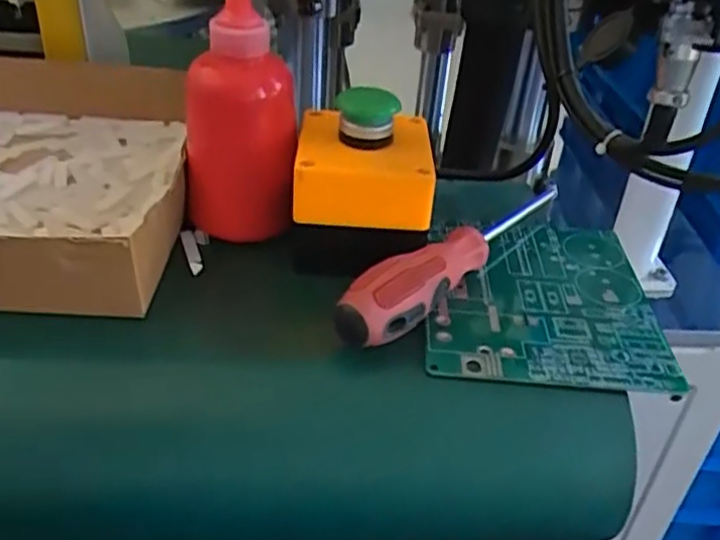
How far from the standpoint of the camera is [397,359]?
1.082 feet

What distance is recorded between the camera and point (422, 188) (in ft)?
1.186

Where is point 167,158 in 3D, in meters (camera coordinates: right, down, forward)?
(-0.127, -0.074, 0.468)

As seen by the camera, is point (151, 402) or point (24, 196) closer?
point (151, 402)

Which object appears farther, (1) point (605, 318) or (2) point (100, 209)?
(2) point (100, 209)

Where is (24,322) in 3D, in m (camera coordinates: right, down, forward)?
(-0.161, 0.025, 0.340)

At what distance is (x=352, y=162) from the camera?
0.356 m

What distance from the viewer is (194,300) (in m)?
0.369

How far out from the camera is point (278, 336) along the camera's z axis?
351mm

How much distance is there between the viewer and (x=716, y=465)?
87.1cm

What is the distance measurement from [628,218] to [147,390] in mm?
400

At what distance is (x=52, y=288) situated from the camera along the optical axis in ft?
1.086

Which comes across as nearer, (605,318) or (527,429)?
(527,429)

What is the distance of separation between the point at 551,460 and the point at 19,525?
24.3cm

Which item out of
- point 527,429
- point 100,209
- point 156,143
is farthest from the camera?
point 156,143

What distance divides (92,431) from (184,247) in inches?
4.38

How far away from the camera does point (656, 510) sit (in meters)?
0.654

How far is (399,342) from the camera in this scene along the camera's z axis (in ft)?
1.100

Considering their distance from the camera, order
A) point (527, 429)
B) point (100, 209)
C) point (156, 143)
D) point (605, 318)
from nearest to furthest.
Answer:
point (527, 429), point (605, 318), point (100, 209), point (156, 143)

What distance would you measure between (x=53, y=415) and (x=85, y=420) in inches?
0.56

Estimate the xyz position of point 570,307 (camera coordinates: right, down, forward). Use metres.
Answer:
(0.112, 0.020, 0.371)

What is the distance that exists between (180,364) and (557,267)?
0.216m

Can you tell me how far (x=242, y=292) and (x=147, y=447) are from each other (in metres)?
0.093
